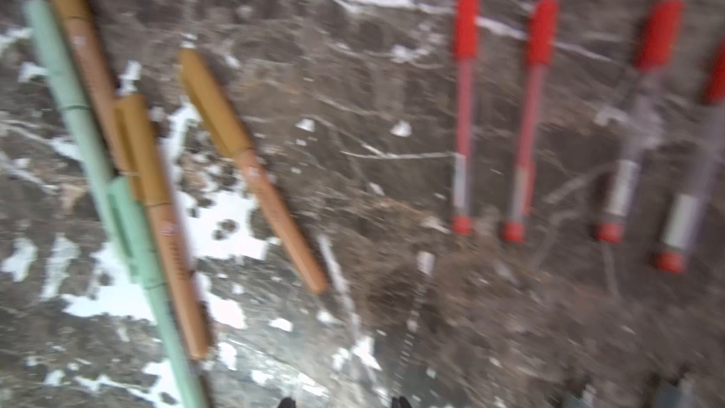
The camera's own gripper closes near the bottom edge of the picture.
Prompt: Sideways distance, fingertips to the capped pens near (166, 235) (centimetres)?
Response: 9.4 centimetres left.

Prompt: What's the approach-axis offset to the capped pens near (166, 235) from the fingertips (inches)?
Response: 2.8 inches.

